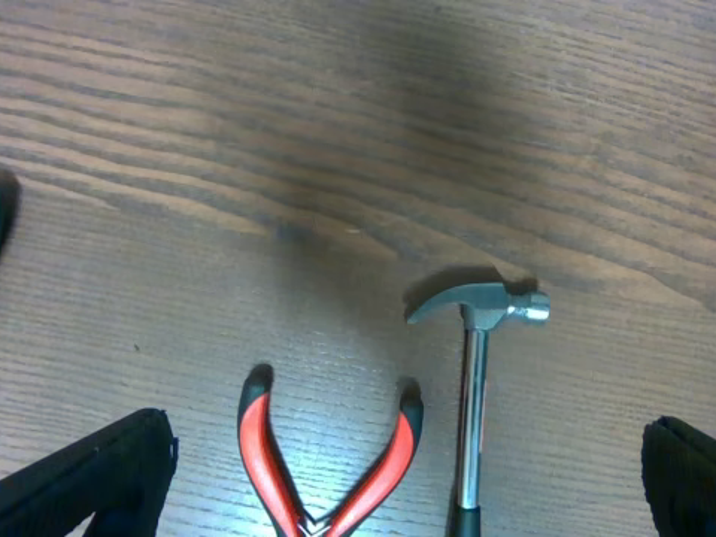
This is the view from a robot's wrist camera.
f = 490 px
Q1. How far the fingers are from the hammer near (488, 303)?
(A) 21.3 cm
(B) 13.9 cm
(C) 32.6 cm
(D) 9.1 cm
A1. (B) 13.9 cm

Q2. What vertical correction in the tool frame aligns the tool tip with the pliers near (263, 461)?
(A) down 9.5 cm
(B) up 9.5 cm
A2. (A) down 9.5 cm

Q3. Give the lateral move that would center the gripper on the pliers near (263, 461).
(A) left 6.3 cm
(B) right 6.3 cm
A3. (A) left 6.3 cm

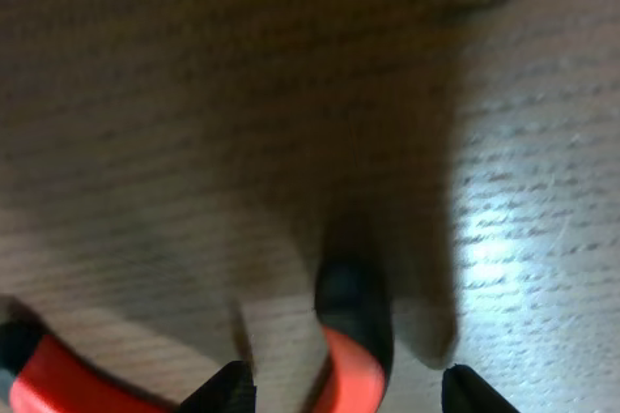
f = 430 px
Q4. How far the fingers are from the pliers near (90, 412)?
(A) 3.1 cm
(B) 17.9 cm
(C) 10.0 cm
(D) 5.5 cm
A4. (D) 5.5 cm

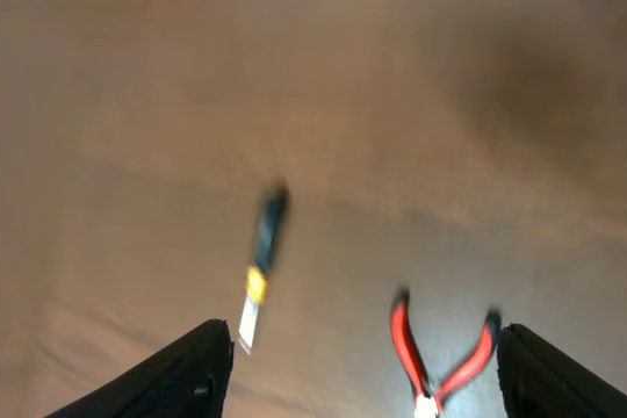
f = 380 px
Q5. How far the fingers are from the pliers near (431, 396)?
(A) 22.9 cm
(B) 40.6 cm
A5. (A) 22.9 cm

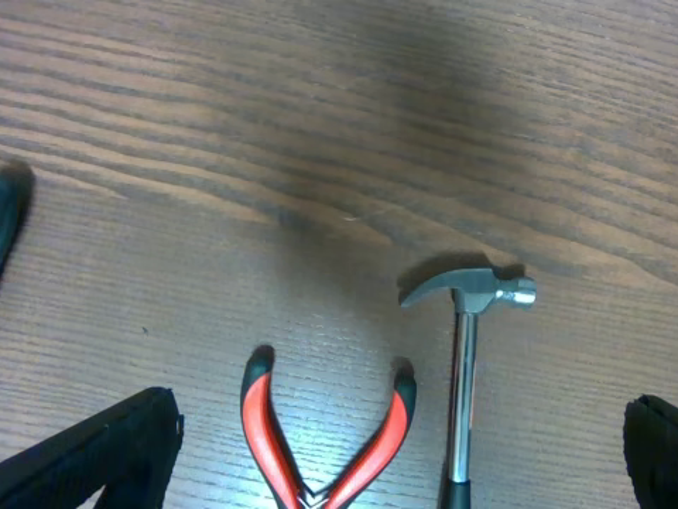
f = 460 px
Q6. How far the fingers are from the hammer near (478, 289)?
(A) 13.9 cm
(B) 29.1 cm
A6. (A) 13.9 cm

